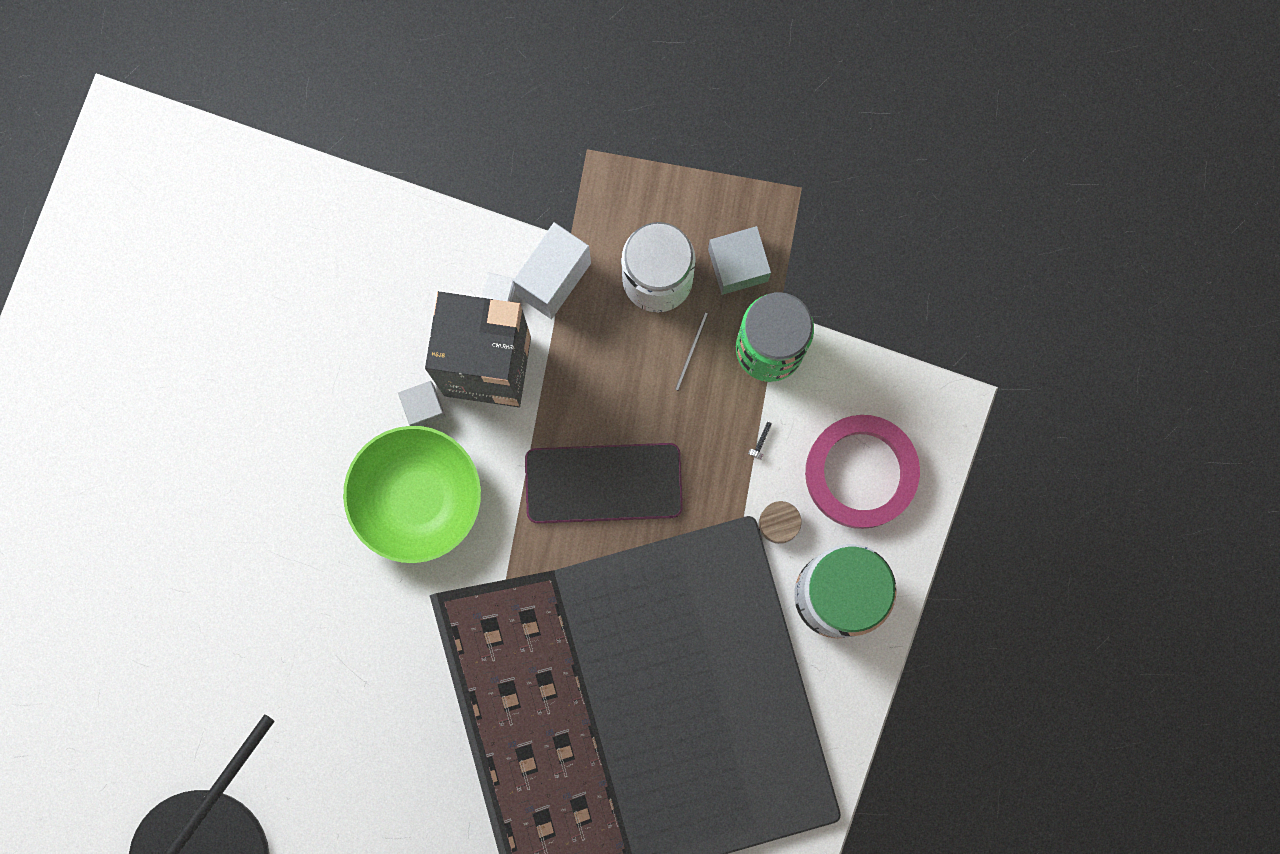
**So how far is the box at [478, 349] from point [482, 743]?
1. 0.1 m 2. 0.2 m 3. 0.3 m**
3

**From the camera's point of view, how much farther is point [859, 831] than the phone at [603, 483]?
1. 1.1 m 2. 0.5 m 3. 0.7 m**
3

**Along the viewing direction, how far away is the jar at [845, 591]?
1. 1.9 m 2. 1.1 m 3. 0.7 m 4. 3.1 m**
1

